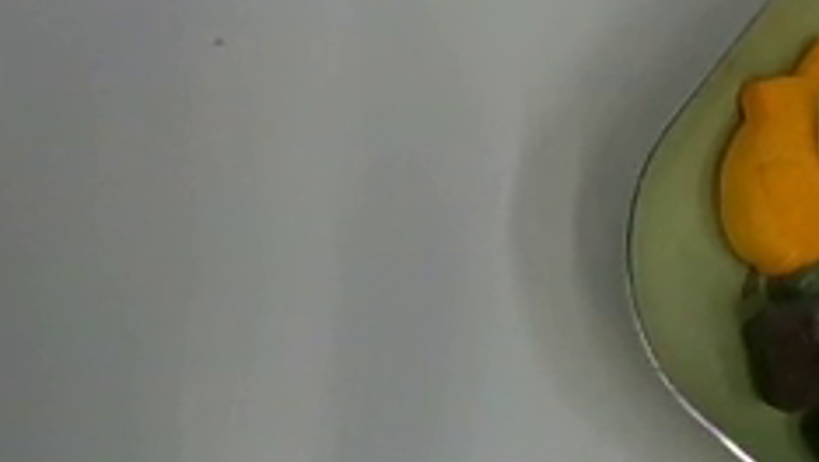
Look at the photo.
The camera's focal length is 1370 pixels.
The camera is 316 millimetres above the tabletop.
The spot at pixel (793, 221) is 19 millimetres above the tabletop.
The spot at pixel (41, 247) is 0 millimetres above the tabletop.
